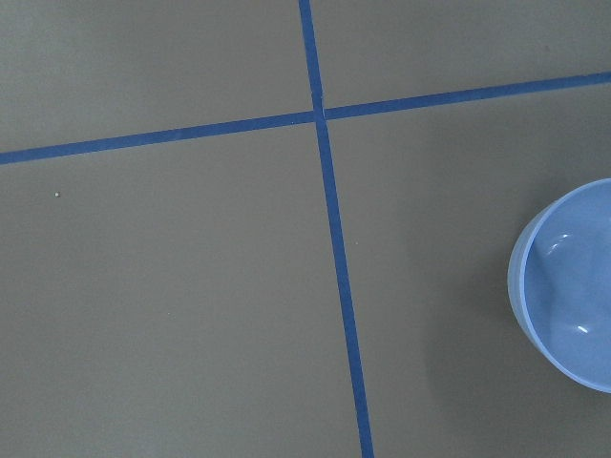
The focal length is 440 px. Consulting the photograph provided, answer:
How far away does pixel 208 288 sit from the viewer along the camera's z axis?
1.234ft

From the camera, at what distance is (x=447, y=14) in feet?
1.270

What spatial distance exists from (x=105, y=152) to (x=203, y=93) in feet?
0.323

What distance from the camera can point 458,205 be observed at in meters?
0.380

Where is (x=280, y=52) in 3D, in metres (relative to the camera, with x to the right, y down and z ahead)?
(-0.022, -0.156, 0.385)

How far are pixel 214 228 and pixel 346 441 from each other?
0.210 meters

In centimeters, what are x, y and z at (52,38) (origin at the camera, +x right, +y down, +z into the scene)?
(-22.1, -16.8, 38.5)

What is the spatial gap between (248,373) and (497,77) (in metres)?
0.332

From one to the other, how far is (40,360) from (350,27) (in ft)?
1.276

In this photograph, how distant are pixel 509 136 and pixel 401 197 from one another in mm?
108

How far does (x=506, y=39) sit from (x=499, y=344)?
264 mm

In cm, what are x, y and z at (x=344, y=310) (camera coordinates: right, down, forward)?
(3.2, 6.7, 37.5)

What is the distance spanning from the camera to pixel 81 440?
0.371 metres

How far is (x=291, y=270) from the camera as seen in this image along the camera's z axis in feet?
1.236

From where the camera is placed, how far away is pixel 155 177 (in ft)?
1.246

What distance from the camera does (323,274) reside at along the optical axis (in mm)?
377

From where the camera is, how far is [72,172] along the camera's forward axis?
38.0cm

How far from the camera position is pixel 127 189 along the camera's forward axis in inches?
14.94
